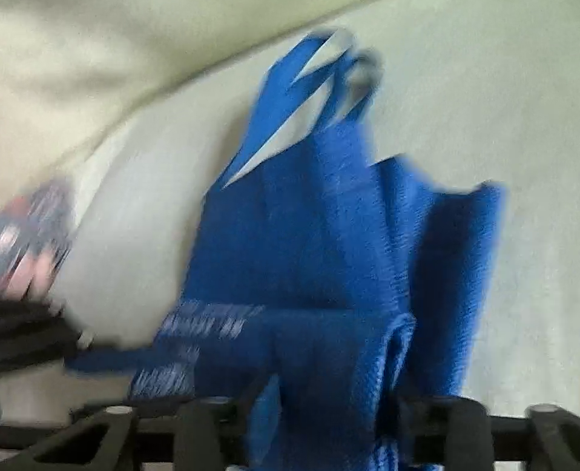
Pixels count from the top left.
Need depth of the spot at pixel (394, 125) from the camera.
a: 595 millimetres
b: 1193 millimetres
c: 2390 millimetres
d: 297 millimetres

d

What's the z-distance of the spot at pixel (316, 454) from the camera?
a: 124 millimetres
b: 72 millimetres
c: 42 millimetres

a

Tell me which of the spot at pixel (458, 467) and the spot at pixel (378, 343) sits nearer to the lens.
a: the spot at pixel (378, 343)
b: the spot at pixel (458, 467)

b

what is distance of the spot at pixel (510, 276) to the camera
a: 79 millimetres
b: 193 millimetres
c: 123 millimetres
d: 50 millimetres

b

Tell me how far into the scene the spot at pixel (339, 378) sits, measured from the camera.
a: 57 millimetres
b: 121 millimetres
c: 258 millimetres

b

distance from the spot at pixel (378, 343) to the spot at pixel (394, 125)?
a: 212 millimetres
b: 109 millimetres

a

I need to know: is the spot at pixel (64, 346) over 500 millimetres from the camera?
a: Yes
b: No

b

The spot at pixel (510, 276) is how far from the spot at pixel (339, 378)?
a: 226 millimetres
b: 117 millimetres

b

